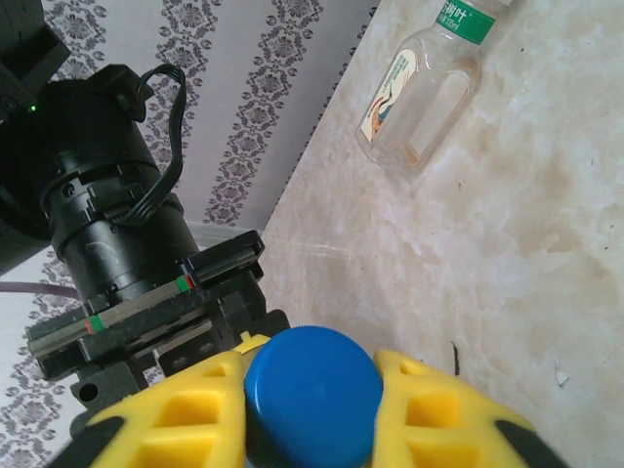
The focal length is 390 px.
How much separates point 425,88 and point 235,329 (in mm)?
246

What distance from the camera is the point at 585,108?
0.763 ft

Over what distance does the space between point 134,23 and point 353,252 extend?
1.350ft

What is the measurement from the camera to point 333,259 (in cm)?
49.3

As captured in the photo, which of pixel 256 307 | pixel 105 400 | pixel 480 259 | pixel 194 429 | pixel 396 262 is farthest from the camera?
pixel 396 262

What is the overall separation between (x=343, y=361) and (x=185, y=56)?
0.574 metres

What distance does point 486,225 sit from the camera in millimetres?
287

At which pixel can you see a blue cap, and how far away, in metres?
(312,392), 0.071 metres

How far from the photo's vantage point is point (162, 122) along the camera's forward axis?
61.2cm

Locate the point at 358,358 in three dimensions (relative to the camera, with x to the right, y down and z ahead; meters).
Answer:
(0.009, 0.025, 0.077)

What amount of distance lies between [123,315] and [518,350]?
0.237 m

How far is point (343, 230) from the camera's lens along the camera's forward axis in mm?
478

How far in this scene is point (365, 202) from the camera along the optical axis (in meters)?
0.441

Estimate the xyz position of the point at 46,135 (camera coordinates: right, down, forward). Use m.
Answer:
(-0.120, -0.044, 0.170)

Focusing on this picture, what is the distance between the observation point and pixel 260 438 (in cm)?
6.8

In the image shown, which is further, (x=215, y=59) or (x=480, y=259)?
(x=215, y=59)

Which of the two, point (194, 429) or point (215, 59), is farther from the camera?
point (215, 59)

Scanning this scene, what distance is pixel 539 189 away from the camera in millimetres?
252
